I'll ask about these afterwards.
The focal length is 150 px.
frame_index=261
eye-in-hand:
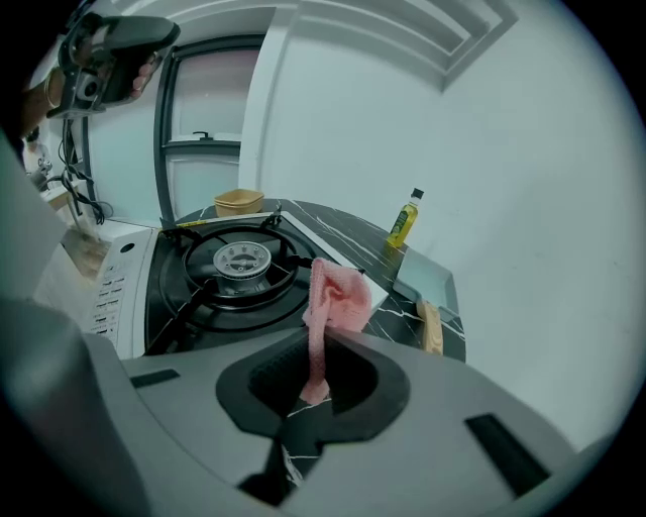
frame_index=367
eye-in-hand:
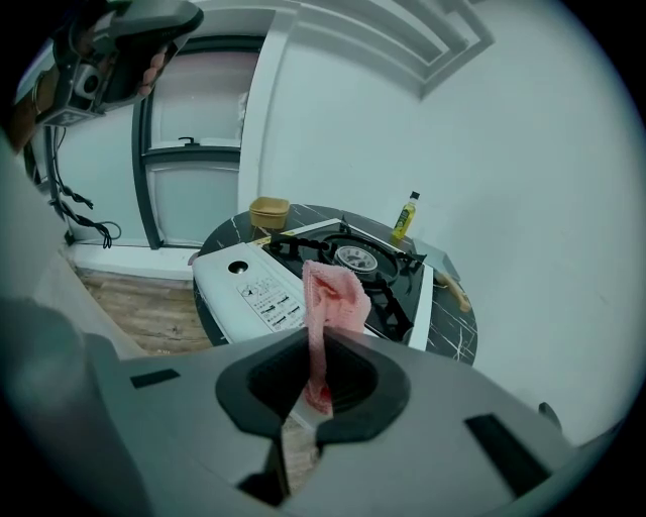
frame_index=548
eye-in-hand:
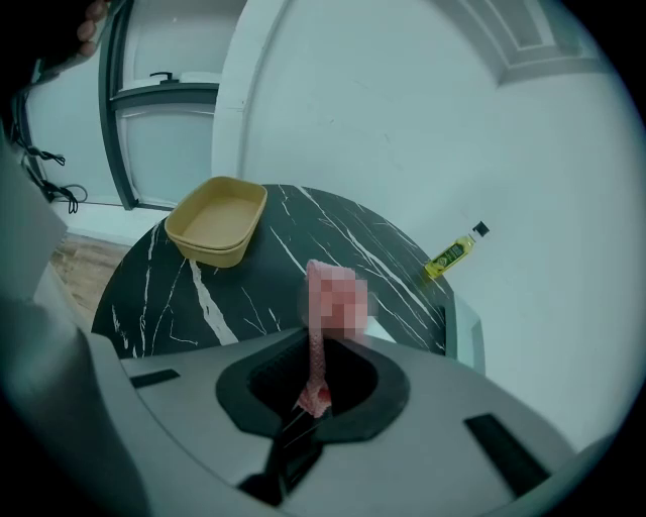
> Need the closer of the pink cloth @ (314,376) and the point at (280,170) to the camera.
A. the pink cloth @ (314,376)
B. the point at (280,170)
A
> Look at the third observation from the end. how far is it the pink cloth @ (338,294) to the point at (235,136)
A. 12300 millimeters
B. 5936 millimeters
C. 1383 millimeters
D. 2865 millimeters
C
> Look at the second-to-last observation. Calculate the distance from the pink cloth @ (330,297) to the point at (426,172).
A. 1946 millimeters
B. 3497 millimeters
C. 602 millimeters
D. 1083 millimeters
D
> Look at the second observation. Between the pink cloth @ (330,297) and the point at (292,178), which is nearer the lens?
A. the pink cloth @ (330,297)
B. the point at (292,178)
A
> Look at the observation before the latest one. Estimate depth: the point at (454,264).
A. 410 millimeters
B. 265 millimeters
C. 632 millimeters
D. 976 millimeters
C
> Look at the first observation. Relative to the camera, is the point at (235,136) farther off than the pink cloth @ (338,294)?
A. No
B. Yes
B
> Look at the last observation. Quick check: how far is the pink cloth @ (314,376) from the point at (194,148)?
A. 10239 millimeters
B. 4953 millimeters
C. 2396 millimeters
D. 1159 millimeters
D
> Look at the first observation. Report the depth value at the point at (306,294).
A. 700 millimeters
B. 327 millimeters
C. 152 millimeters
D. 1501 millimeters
C
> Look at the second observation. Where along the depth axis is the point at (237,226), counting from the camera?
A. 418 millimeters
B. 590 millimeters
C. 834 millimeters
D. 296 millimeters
A
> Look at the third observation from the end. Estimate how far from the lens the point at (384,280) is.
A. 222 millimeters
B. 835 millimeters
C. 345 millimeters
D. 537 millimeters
C
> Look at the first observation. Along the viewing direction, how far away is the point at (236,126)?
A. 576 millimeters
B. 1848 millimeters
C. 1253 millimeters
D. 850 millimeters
D
